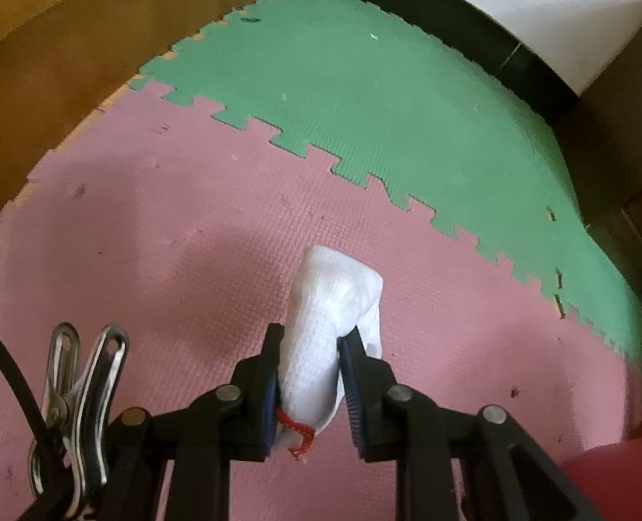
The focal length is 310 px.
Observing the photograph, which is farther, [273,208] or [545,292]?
[545,292]

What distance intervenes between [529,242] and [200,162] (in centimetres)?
36.3

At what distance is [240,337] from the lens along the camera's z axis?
178 millimetres

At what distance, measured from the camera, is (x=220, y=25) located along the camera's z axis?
0.992ft

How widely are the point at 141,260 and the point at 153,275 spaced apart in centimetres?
1.3

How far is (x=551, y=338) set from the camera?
27.2cm

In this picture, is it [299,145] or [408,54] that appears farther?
[408,54]

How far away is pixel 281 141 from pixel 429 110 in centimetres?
22.3

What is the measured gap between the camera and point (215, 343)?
172 millimetres

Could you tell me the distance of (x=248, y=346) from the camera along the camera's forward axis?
0.178 metres

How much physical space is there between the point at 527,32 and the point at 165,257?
0.782 metres

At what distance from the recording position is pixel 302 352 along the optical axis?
0.098 m

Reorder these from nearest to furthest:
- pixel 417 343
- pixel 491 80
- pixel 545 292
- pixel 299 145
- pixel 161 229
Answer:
pixel 161 229 < pixel 417 343 < pixel 299 145 < pixel 545 292 < pixel 491 80

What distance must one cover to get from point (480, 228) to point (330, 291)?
0.244 metres

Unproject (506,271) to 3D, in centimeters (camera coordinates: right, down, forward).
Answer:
(19.1, 1.3, 28.0)

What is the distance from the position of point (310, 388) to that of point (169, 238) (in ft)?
0.472

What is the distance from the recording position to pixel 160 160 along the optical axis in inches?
8.07

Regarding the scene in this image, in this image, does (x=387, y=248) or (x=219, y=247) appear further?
(x=387, y=248)

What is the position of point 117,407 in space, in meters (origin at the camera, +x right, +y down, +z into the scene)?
(-0.116, 0.086, 0.136)

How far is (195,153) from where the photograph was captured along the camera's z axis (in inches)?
8.53

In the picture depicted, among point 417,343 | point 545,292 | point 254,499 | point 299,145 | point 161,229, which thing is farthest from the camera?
point 545,292

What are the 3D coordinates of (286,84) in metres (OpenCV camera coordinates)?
(-0.034, -0.181, 0.283)

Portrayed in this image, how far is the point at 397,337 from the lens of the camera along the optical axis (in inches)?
8.34
